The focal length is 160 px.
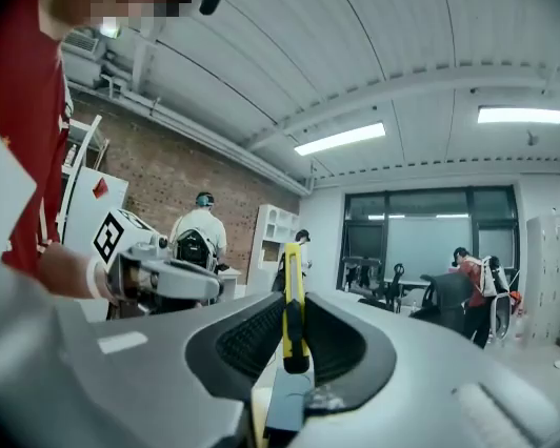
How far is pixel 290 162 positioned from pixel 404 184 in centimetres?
236.1

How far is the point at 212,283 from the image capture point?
18.5 centimetres

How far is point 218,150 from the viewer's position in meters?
2.356

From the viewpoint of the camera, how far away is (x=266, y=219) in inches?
116.13

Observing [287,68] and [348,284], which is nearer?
[287,68]

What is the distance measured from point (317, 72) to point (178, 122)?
1.781 m

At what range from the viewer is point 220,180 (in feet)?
8.529

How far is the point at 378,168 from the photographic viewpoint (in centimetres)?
265.9

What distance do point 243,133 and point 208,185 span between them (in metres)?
1.043

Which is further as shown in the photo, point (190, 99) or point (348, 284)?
point (348, 284)

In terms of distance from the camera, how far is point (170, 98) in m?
1.662

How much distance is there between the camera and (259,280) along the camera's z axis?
2.784 meters

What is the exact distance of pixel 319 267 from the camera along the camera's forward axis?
3.392 meters

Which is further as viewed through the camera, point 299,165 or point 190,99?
point 299,165

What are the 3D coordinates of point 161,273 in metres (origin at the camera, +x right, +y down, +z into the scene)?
(-0.140, 0.059, 0.163)

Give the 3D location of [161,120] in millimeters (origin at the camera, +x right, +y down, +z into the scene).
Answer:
(-1590, -1323, 1607)

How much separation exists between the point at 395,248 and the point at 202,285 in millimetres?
3377

